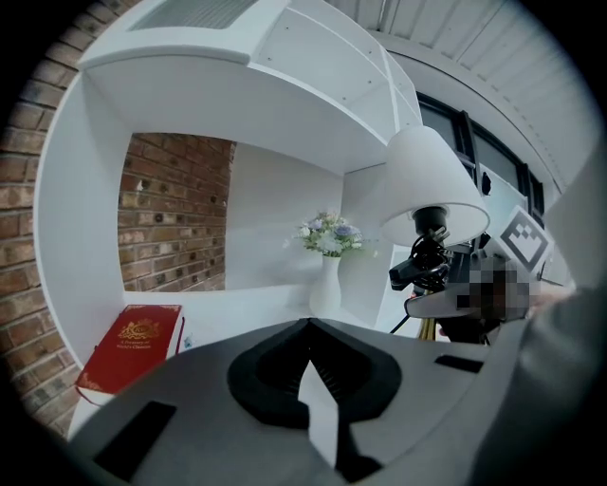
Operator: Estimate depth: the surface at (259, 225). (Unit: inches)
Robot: Seen from the camera, the surface at (259, 225) lies at a depth of 31.3 in.
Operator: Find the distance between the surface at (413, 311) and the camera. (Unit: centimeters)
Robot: From the lens, the surface at (413, 311) is about 13.6 cm away.
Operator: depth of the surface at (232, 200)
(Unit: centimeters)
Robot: Looking through the camera, the surface at (232, 200) is about 79.1 cm away.
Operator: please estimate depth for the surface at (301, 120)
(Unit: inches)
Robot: The estimated depth of the surface at (301, 120) from the camera is 9.2 in.
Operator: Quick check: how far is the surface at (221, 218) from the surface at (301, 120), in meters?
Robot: The vector from the surface at (221, 218) to the surface at (301, 120) has a length of 0.726 m.
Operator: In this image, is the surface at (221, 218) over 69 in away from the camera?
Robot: No.
